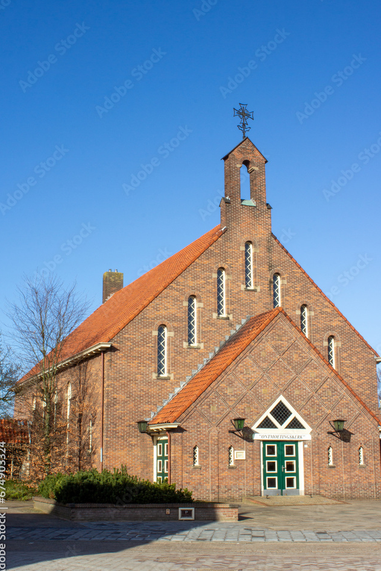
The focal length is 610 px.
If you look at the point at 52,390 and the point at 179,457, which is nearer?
the point at 179,457

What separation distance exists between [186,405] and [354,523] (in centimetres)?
791

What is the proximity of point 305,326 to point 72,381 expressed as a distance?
11.6 meters

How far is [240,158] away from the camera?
98.9ft

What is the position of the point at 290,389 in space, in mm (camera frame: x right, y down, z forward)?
(4131, 4282, 25128)

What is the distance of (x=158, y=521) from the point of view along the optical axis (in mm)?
17949

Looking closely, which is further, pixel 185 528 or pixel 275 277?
pixel 275 277

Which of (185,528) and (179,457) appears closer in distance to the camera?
(185,528)

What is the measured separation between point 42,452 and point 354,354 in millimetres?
15442

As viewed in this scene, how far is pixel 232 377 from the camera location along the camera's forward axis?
24308mm

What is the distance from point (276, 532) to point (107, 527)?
4.52m

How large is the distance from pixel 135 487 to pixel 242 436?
20.4 ft

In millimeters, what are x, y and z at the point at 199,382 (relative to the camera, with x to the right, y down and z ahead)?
(360, 4009, 25118)

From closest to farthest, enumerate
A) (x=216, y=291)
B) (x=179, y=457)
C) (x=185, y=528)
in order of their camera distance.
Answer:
1. (x=185, y=528)
2. (x=179, y=457)
3. (x=216, y=291)

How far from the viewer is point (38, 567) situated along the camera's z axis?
11245 mm

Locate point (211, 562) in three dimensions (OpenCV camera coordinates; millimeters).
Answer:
(414, 5354, 11800)

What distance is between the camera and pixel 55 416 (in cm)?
2921

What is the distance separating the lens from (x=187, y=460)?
75.4ft

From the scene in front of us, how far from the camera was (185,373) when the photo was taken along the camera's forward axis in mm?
26773

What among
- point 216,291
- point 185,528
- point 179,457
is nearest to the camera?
point 185,528

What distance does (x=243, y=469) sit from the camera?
23.7m

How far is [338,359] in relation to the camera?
29.5 meters

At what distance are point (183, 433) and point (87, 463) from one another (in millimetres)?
5499
